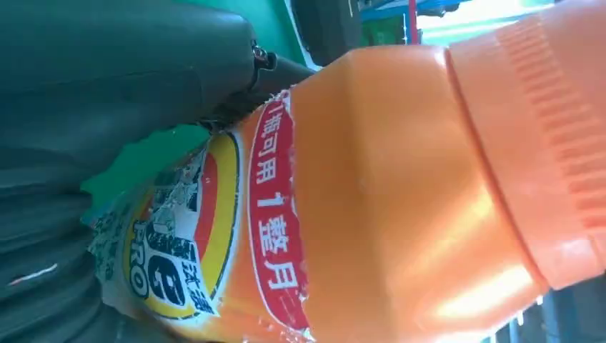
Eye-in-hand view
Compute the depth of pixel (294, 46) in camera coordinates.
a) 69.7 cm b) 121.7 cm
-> a
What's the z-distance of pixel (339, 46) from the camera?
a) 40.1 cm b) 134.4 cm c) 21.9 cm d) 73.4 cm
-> d
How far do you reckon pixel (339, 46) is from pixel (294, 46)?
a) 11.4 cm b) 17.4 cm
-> a
